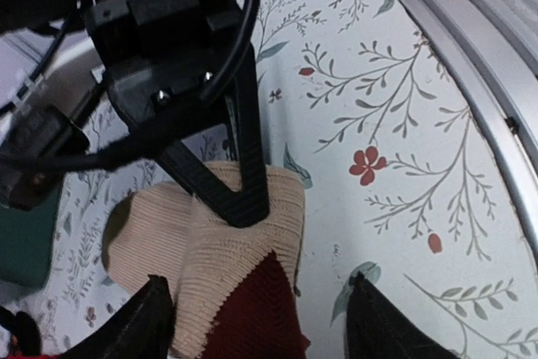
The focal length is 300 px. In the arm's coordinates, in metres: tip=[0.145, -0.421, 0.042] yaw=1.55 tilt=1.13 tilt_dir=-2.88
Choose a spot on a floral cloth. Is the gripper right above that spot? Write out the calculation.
Floral cloth: pixel (365, 115)
Spot straight below the gripper: (276, 297)
Error right in the picture ~ 0.043 m
Error up in the picture ~ 0.086 m
Picture right, in the arm's axes = (cos(yaw), sin(yaw)) = (cos(1.55), sin(1.55)) = (0.021, 1.000)
Picture up, in the arm's axes = (-sin(yaw), cos(yaw)) = (-1.000, 0.021)
Move = error right * picture right + error up * picture up = 0.043 * (0.021, 1.000) + 0.086 * (-1.000, 0.021) = (-0.085, 0.045) m
Target = tip + move = (0.145, -0.421) + (-0.085, 0.045) = (0.060, -0.376) m
Length of the move = sqrt((-0.085)**2 + 0.045**2) = 0.096 m
Lined up (within 0.02 m)? 0.096 >= 0.02, so no
